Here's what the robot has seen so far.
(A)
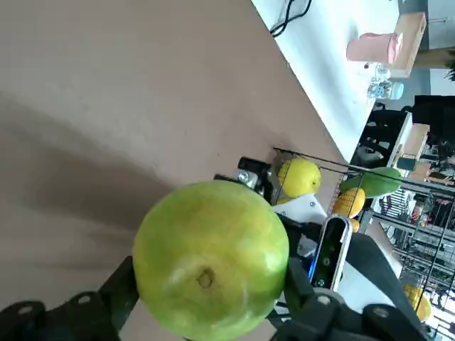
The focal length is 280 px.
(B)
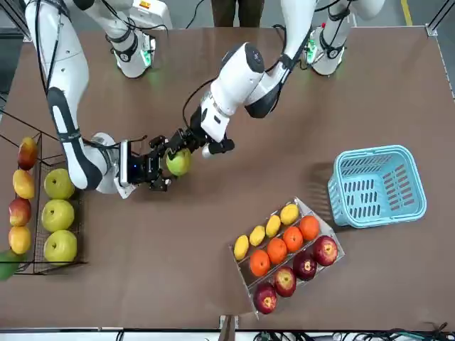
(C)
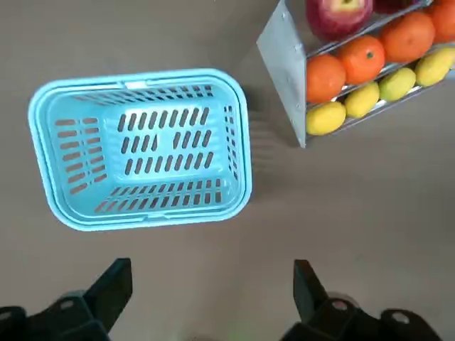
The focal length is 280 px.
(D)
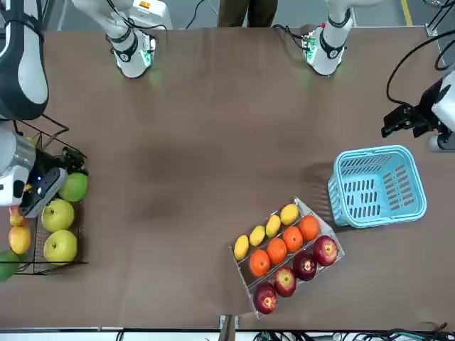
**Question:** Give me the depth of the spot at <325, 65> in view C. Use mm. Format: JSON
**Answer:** {"estimate_mm": 414}

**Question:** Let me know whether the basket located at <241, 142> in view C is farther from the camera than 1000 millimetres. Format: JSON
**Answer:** {"estimate": false}

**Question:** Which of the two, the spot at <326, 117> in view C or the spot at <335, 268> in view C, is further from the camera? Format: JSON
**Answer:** {"estimate": "spot at <335, 268> in view C"}

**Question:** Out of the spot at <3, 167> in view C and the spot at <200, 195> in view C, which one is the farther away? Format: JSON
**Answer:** {"estimate": "spot at <3, 167> in view C"}

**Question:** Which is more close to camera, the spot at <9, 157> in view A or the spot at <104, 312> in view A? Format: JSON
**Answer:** {"estimate": "spot at <104, 312> in view A"}

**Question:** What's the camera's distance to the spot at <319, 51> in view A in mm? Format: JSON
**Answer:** {"estimate_mm": 827}

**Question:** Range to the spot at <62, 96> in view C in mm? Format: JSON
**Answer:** {"estimate_mm": 410}

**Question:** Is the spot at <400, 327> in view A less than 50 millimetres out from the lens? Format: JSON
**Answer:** {"estimate": false}

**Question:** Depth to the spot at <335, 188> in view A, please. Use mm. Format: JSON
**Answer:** {"estimate_mm": 1158}

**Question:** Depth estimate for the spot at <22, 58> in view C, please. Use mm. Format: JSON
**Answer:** {"estimate_mm": 546}

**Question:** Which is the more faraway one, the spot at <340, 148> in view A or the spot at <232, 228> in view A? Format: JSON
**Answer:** {"estimate": "spot at <340, 148> in view A"}

